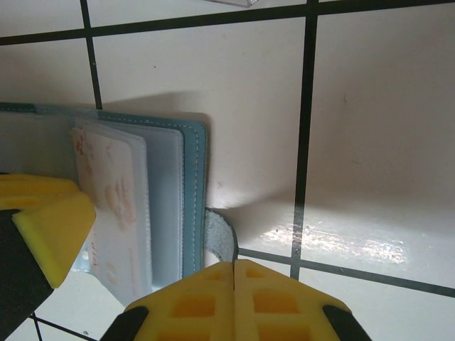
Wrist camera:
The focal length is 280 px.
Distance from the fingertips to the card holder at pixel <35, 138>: 12.6 centimeters.
